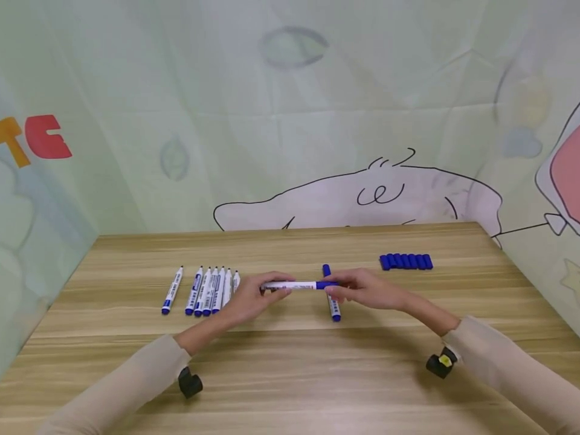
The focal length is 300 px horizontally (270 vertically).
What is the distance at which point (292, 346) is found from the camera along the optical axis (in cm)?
52.3

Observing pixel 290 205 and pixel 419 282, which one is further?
pixel 290 205

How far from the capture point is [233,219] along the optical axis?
0.746 m

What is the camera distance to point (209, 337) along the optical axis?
0.432 metres

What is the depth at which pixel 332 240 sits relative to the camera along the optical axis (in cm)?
73.6

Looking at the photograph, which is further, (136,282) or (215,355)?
(136,282)

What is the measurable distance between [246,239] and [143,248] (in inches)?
9.89

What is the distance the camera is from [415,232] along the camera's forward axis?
76.1 centimetres

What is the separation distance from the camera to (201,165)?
632 millimetres

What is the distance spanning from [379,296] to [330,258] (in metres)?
0.226

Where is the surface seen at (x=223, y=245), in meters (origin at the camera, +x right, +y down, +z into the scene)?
(-0.165, 0.075, 0.715)

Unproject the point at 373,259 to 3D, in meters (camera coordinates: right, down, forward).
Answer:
(0.188, 0.106, 0.685)

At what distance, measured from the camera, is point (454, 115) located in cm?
62.0

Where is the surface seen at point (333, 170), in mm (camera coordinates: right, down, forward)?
(95, -118, 670)

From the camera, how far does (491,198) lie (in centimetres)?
71.7

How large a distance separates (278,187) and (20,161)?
0.506m

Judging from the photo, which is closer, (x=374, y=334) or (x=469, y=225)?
(x=374, y=334)

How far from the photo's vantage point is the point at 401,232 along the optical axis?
76.5cm

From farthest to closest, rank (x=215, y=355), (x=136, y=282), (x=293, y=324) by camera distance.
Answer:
(x=136, y=282), (x=293, y=324), (x=215, y=355)

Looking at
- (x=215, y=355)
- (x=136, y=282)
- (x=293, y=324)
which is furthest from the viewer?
(x=136, y=282)

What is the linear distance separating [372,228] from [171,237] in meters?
0.515

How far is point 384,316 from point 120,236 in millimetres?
643

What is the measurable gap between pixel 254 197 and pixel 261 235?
4.53 inches
